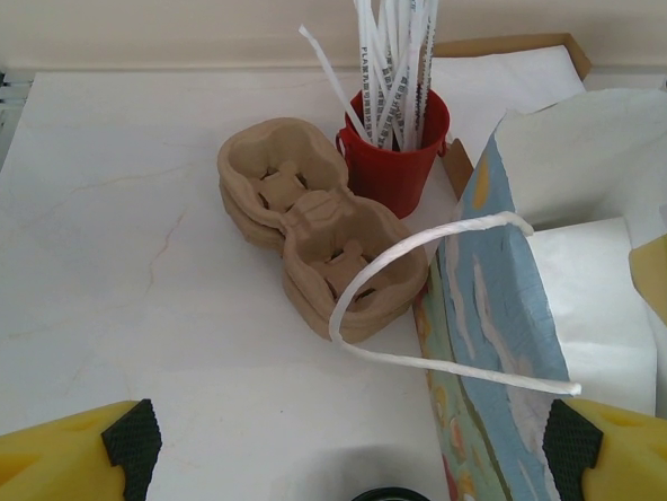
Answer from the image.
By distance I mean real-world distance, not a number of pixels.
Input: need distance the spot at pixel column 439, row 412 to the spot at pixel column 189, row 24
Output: I get 0.529m.
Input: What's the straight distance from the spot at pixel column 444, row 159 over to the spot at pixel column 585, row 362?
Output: About 0.304m, straight-line.
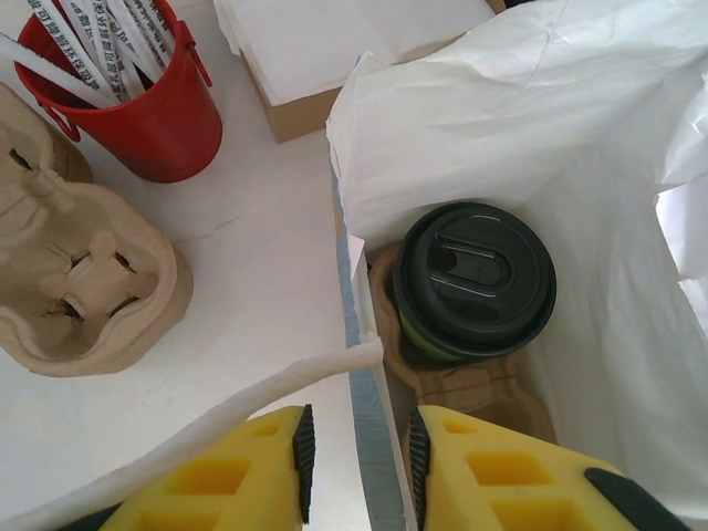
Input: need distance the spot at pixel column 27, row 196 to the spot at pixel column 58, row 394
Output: I get 0.158m.
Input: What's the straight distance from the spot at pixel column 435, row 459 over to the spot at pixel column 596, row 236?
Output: About 0.169m, straight-line.
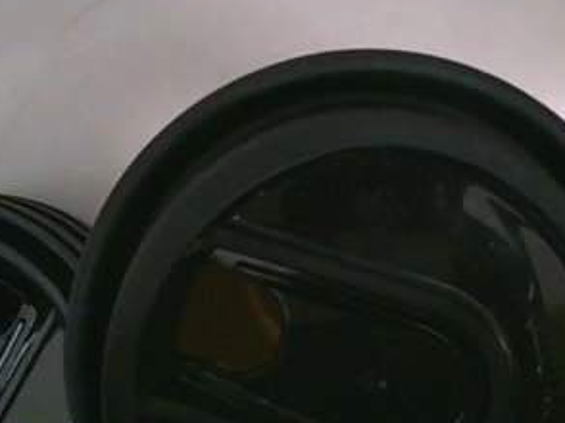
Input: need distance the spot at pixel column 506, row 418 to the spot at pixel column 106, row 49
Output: I get 0.162m.
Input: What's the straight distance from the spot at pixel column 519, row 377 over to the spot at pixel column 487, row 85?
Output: About 0.041m, straight-line.
